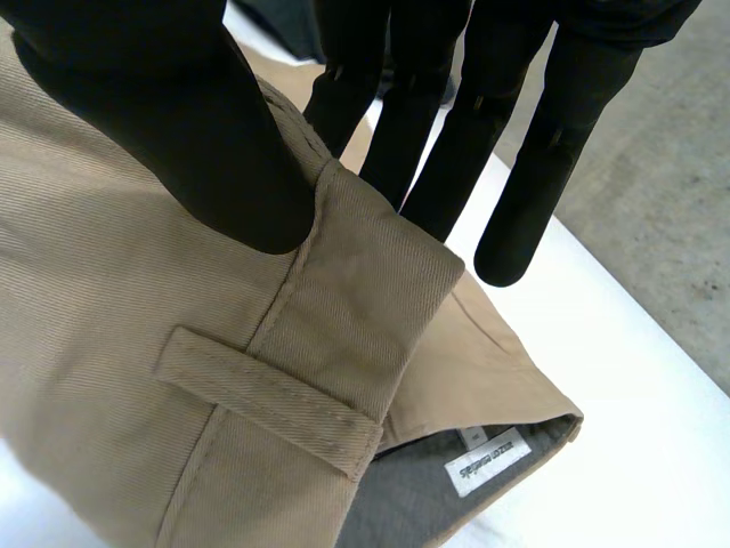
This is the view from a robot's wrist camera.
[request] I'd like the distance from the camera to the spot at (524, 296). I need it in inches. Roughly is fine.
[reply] Depth: 17 inches.
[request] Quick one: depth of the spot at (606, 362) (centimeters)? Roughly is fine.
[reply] About 42 centimeters.
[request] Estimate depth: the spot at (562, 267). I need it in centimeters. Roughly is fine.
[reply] It's about 53 centimeters away.
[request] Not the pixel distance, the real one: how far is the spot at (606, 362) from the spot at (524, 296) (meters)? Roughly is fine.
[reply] 0.10 meters or so.
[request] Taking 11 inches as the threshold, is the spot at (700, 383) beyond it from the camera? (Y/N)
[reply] Y.
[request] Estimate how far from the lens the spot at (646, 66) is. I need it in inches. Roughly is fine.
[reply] 23 inches, roughly.
